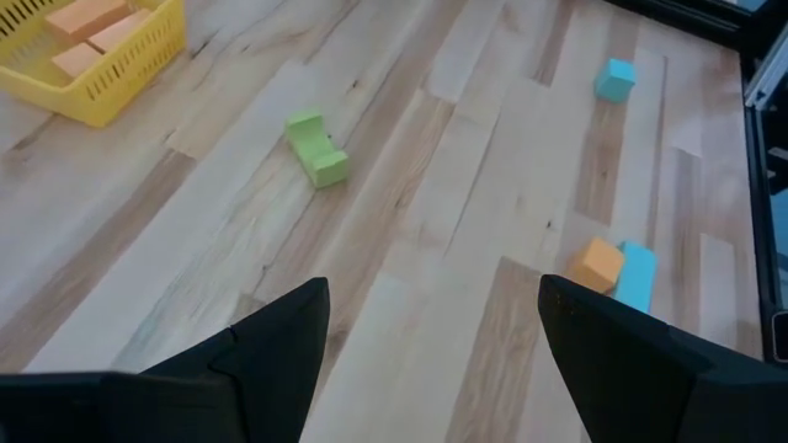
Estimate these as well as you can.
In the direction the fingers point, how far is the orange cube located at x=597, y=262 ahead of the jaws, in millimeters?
187 mm
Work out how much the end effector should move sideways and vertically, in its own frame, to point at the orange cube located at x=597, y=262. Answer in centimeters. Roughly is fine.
15 cm to the right and 8 cm down
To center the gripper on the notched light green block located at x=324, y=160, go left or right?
Left
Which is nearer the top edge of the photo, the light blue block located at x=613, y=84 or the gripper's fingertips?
The light blue block located at x=613, y=84
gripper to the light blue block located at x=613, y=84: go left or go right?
Right
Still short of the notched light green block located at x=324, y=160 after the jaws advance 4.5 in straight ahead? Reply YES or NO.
YES
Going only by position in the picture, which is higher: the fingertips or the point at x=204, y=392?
The fingertips
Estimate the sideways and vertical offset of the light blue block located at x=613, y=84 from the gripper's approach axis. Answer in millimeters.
226 mm to the right and 53 mm up
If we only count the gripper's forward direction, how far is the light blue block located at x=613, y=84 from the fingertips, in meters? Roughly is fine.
0.37 m
